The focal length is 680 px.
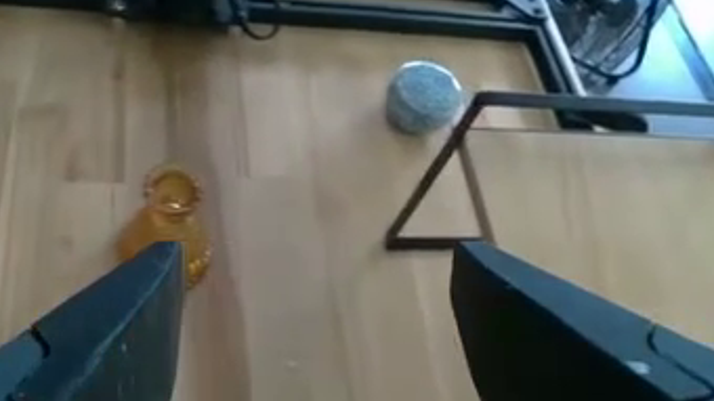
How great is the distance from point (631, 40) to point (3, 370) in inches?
79.37

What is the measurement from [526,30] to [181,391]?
1.608 feet

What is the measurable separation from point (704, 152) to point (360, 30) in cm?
31.6

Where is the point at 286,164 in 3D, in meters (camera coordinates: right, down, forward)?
(-0.059, -0.030, 0.558)

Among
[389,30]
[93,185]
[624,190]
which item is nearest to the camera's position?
[624,190]

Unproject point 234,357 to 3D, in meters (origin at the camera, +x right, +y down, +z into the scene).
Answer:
(-0.085, 0.107, 0.466)

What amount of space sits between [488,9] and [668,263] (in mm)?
376

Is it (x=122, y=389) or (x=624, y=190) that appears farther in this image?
(x=624, y=190)

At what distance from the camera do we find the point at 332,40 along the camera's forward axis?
25.35 inches

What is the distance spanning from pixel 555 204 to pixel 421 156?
0.196m

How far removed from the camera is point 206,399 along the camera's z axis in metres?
0.446

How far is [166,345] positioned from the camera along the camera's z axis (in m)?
0.094

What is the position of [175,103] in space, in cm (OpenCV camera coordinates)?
(-15.3, -8.1, 55.4)

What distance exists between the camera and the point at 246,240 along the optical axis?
0.513 meters

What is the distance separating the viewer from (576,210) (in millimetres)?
425

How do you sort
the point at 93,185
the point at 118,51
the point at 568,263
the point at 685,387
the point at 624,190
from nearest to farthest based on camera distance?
the point at 685,387, the point at 568,263, the point at 624,190, the point at 93,185, the point at 118,51

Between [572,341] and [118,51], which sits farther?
[118,51]

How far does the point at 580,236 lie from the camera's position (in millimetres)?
417

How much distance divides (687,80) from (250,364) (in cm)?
203.4

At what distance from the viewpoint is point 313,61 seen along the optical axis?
62.5 cm

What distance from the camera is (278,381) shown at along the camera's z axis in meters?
0.468

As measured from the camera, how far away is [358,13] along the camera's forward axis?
2.137 ft

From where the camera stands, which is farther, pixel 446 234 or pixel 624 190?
pixel 446 234
